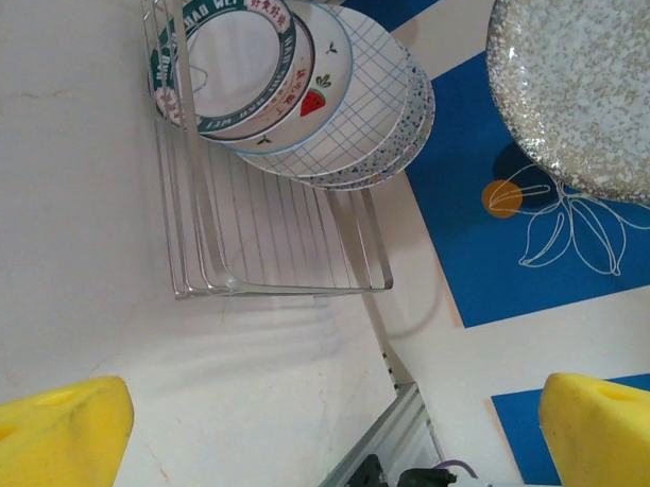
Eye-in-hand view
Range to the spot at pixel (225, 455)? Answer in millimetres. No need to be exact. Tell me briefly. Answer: Approximately 411 mm.
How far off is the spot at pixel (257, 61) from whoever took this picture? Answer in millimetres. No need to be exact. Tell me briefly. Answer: 446 mm from the camera.
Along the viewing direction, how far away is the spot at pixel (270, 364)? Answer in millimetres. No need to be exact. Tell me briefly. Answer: The camera is 500 mm from the spot at pixel (270, 364).
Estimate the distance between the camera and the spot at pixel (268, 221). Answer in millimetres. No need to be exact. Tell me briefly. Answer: About 586 mm.
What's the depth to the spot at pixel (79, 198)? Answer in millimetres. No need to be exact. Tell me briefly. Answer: Approximately 376 mm.
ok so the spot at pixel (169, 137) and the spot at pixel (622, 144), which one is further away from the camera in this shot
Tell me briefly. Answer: The spot at pixel (169, 137) is further.
